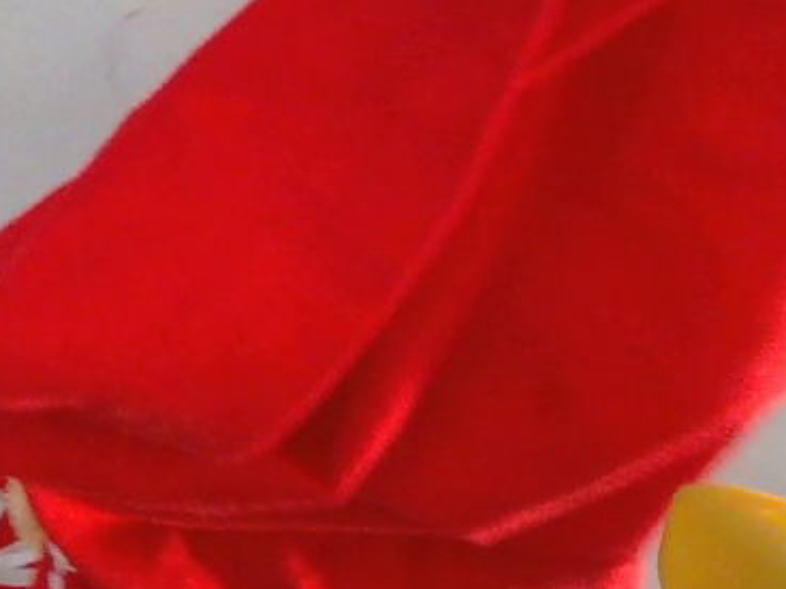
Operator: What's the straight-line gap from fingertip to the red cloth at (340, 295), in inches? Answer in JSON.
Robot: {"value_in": 1.1}
